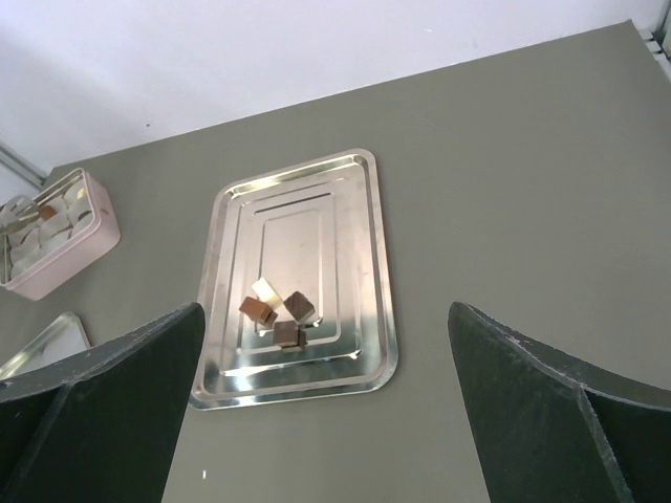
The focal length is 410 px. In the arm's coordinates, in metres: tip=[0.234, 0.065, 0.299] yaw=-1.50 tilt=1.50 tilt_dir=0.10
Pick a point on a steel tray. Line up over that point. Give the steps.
Steel tray: pixel (299, 227)
Going straight down, the gripper lands at: (431, 451)
Error right in the picture ≈ -0.141 m
Error up in the picture ≈ 0.292 m
Picture right, in the arm's axes = (cos(yaw), sin(yaw)) = (cos(-1.50), sin(-1.50)) = (0.071, -0.997)
Picture up, in the arm's axes = (-sin(yaw), cos(yaw)) = (0.997, 0.071)
Move = error right × picture right + error up × picture up = -0.141 × (0.071, -0.997) + 0.292 × (0.997, 0.071) = (0.281, 0.161) m
Goal = tip + move = (0.234, 0.065) + (0.281, 0.161) = (0.515, 0.226) m
Distance to move = √(0.281² + 0.161²) = 0.324 m
Lined up before moving (within 0.02 m)? 0.324 ≥ 0.02, so no
